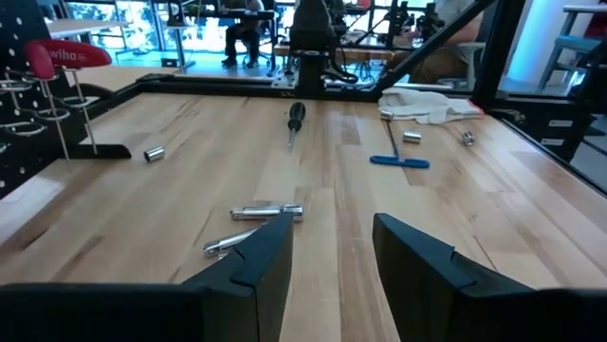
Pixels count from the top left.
<question>If your gaze crosses the photo side to side and lands on the black screwdriver located at (298, 108) earlier than the thin metal shaft located at (47, 88), which edge is it heading toward, left or right?</question>
<answer>left</answer>
<question>Suppose someone insists the thin metal shaft located at (47, 88) is not farther from the camera than the black screwdriver located at (298, 108). Are they right or wrong?</question>
<answer>right</answer>
<question>Is the strip of image to the left of the thin metal shaft located at (47, 88) narrower than the strip to its right?</question>
<answer>yes</answer>
